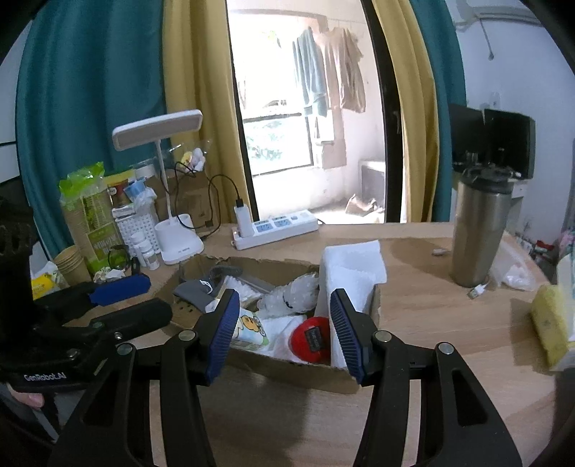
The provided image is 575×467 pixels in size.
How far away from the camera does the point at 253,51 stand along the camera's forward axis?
138.9 cm

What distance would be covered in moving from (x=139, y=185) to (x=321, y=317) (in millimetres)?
467

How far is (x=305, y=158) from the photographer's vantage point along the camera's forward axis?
236.6 cm

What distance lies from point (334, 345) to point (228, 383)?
5.08 inches

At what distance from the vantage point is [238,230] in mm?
481

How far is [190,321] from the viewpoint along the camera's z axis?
0.699 ft

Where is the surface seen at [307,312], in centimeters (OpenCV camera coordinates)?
(2.7, 9.0, 24.6)

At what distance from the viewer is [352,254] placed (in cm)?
21.7

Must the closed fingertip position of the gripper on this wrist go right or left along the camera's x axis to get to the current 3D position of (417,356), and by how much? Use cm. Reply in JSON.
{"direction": "right", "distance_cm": 5.0}

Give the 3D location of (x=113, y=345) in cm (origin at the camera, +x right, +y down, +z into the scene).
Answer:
(-9.1, 5.9, 8.0)

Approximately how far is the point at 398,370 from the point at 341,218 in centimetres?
228.2

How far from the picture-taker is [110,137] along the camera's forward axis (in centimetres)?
49.1

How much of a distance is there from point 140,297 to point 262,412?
31.0 cm

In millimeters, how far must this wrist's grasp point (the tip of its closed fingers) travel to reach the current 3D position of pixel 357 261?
114

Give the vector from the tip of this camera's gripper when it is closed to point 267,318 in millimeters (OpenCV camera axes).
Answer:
(-21, 62, 117)

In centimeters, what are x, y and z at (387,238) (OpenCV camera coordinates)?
(20.9, 0.7, 41.6)

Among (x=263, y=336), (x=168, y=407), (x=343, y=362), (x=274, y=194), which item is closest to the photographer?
(x=168, y=407)

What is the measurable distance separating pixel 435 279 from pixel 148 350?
357mm

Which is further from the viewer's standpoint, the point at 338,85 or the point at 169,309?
the point at 338,85

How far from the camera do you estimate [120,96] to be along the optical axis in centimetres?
44.8

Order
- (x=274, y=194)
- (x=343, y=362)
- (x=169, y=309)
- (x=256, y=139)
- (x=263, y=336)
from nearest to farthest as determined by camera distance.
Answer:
(x=169, y=309) → (x=343, y=362) → (x=263, y=336) → (x=256, y=139) → (x=274, y=194)

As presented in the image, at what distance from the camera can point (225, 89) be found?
1.643 feet

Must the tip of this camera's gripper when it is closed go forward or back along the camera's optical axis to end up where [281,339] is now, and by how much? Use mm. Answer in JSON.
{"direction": "forward", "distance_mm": 92}

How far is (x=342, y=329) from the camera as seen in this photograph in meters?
0.094

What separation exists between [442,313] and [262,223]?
398 millimetres

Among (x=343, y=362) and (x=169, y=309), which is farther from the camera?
(x=343, y=362)

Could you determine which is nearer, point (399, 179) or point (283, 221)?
point (283, 221)
